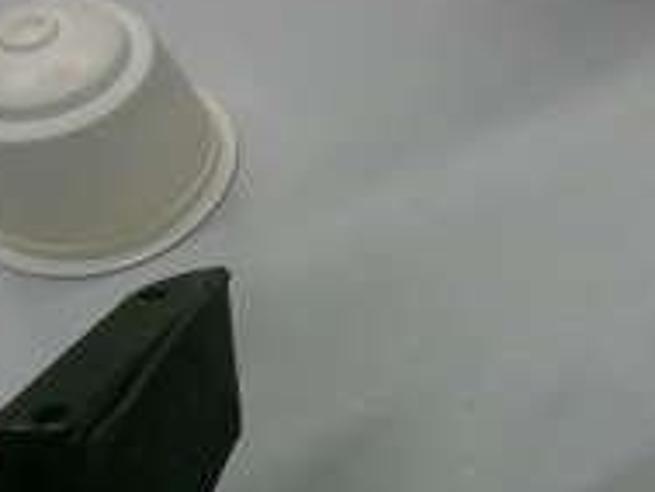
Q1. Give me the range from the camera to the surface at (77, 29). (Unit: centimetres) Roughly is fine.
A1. The estimated depth of the surface at (77, 29) from the camera is 14 cm.

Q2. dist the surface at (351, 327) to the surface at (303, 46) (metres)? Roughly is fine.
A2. Taking depth into account, the surface at (351, 327) and the surface at (303, 46) are 0.08 m apart.

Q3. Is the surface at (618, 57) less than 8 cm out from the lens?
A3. nope

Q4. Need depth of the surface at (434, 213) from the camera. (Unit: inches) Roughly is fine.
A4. From where the picture was taken, the surface at (434, 213) is about 6 in away.

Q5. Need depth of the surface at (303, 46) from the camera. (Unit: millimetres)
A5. The range from the camera to the surface at (303, 46) is 178 mm.

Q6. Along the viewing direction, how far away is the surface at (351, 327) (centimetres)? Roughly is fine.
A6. The distance between the lens and the surface at (351, 327) is 13 cm.

